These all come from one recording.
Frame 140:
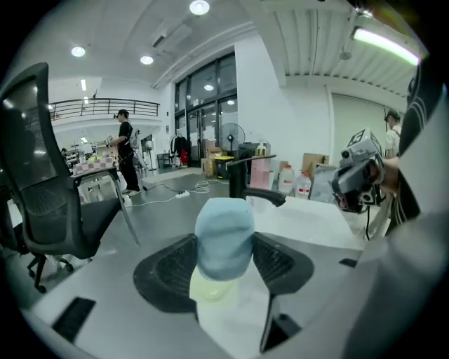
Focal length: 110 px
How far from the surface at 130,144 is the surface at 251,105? 2.96 meters
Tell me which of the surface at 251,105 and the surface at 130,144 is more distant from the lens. The surface at 251,105
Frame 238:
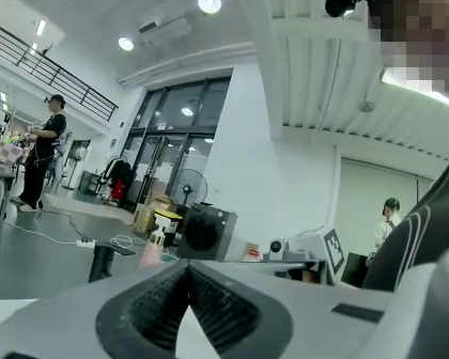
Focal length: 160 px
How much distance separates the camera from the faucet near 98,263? 0.24 meters
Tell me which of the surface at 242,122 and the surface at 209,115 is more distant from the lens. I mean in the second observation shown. The surface at 209,115
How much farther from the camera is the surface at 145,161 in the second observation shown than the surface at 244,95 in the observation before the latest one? 1.97 meters
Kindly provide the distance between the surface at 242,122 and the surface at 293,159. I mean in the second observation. 1.29 meters
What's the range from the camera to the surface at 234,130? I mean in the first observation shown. 3.03 meters
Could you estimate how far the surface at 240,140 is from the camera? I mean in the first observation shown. 2.91 meters
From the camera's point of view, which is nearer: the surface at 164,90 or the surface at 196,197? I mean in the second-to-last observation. The surface at 196,197
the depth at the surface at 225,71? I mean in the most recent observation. 4.08 meters
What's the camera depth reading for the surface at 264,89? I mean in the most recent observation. 1.96 meters
